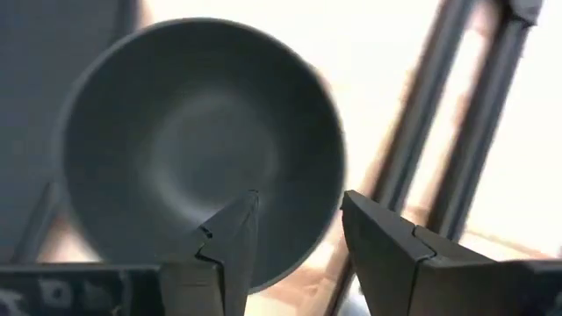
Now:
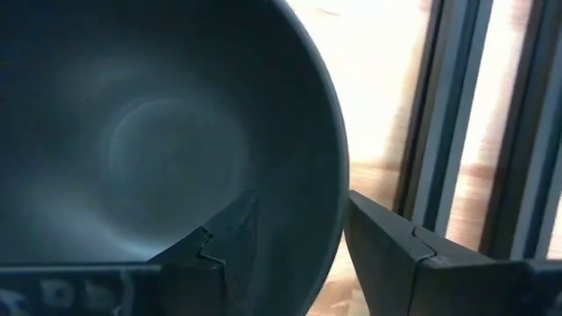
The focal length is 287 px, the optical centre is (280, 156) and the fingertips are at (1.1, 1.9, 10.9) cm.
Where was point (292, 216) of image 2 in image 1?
[299, 211]
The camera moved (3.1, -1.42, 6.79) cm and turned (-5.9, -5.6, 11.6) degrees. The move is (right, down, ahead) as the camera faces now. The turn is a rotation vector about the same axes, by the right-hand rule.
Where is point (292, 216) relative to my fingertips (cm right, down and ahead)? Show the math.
Match in image 1: (299, 211)
Lens distortion: small
With the camera's turn undone = (299, 211) rotated by (5.9, 5.6, -11.6) degrees = (335, 174)
Disparity in x = 335 - 292 = 43 px
Pixels from centre = 335 - 280 = 55 px
Depth = (focal length * move right - pixels from centre * move ahead) / disparity = (287 * 3.1 - 55 * 6.79) / 43 = (889.7 - 373.45) / 43 = 516.25 / 43 = 12.0 cm
Right of the camera = (x - centre x) * depth / focal length = (292 - 280) * 12.0 / 287 = 0.5 cm
Down from the camera = (y - centre y) * depth / focal length = (216 - 156) * 12.0 / 287 = 2.5 cm
Offset = (right, down, depth) - fingertips = (0.5, 2.5, 12.0) - (1.1, 1.9, 10.9) = (-0.6, 0.6, 1.1) cm
Is that point where the fingertips would close? maybe
